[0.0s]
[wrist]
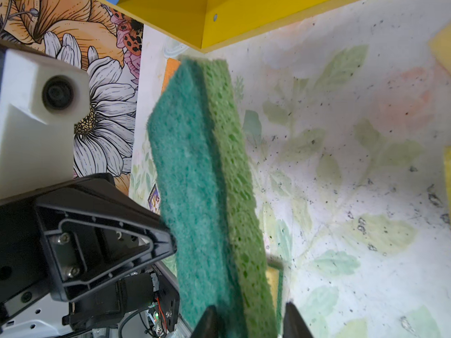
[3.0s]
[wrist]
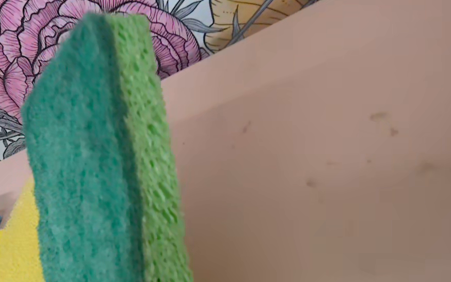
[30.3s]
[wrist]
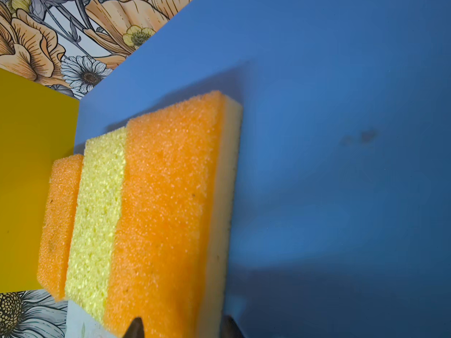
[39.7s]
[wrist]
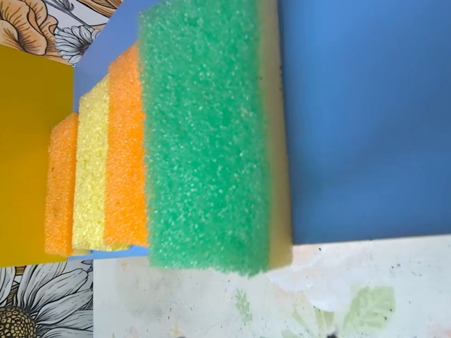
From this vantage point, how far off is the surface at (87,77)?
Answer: About 33.2 cm
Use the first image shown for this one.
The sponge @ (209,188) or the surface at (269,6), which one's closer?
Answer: The sponge @ (209,188)
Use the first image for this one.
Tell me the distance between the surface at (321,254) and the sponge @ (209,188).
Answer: About 15.8 cm
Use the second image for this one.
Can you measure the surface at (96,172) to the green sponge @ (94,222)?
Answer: About 1.4 cm
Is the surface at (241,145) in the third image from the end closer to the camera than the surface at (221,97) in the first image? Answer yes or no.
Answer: No
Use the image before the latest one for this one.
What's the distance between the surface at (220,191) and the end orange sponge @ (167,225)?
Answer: About 2.8 cm
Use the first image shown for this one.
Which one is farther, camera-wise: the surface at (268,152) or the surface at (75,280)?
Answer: The surface at (268,152)
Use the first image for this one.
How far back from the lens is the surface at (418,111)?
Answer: About 15.0 cm
